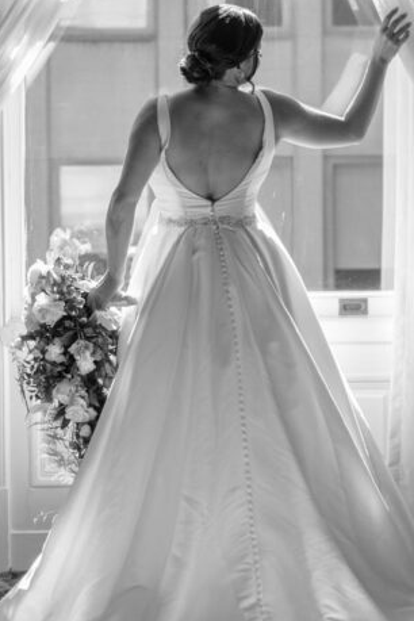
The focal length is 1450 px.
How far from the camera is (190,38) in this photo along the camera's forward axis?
4029 mm

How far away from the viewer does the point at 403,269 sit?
4910 mm

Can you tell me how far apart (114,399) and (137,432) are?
0.13 m

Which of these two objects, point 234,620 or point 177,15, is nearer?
point 234,620

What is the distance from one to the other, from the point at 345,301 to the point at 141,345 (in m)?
1.25

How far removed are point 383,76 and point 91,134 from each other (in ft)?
3.78

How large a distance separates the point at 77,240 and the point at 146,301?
0.88 metres

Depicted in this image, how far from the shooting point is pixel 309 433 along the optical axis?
401 cm

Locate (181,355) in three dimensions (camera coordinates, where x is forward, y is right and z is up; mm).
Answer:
(4006, -69, -121)

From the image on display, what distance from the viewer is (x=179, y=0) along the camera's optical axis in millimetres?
4927

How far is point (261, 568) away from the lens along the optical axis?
383cm

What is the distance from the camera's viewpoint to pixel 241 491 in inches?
153

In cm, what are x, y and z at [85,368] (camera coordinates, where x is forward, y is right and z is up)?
(418, -35, -16)

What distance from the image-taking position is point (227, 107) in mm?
4050

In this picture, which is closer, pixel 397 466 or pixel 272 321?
pixel 272 321

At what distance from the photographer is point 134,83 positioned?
4972 millimetres

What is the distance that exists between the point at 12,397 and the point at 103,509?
119 centimetres

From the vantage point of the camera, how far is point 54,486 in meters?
5.07

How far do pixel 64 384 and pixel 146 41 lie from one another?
137cm

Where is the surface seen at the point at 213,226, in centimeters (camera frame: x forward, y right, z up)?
(409, 2, 24)
